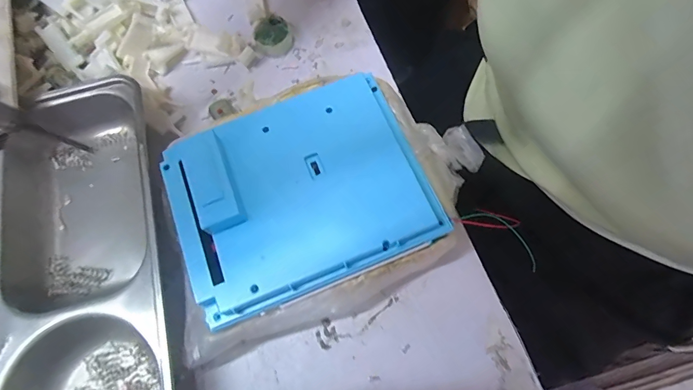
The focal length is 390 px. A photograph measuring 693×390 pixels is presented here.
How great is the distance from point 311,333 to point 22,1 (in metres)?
0.384

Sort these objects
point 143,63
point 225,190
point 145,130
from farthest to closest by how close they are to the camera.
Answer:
point 143,63 → point 145,130 → point 225,190

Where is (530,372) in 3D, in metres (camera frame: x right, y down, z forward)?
(0.122, 0.118, 0.262)

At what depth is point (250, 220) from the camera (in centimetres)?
24.1

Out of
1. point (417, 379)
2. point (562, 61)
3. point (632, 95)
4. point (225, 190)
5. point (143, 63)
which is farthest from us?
point (143, 63)

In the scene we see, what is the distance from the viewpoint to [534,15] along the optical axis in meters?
0.212

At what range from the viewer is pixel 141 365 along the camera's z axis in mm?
265

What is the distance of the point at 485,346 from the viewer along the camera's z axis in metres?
0.268

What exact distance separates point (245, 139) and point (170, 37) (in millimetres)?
167

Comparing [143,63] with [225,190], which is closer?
[225,190]

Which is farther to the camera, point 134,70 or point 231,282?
point 134,70

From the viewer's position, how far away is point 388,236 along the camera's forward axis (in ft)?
0.772

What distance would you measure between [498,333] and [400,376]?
74 millimetres

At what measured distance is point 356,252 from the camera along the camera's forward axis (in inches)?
9.23

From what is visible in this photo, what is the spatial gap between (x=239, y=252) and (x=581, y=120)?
0.206 m

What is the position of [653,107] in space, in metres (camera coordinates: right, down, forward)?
(0.137, -0.039, 0.176)

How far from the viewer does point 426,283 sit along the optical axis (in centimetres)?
28.3

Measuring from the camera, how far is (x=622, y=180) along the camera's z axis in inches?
8.03

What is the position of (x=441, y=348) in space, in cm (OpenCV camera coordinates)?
(6.6, 10.5, 27.0)

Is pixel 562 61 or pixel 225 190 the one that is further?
pixel 225 190

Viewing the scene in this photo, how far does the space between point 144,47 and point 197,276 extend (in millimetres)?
218

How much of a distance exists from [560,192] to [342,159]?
0.166m

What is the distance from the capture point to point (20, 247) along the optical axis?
11.65 inches
